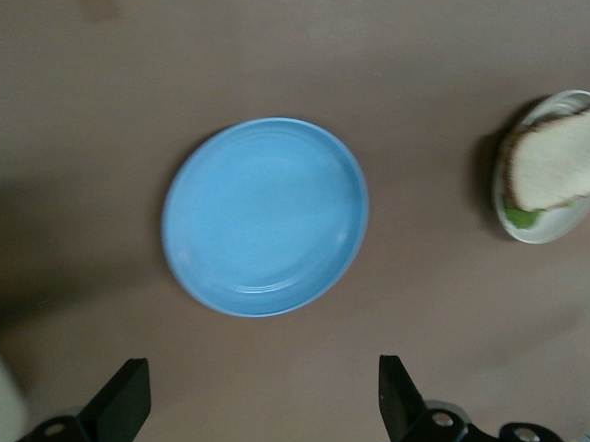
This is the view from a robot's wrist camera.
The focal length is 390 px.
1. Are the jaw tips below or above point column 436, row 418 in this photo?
above
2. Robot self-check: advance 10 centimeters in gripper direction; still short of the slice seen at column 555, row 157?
yes
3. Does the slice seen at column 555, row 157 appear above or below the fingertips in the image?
above
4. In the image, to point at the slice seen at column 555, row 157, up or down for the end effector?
up
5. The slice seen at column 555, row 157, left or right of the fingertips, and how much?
right: 31.3 centimeters
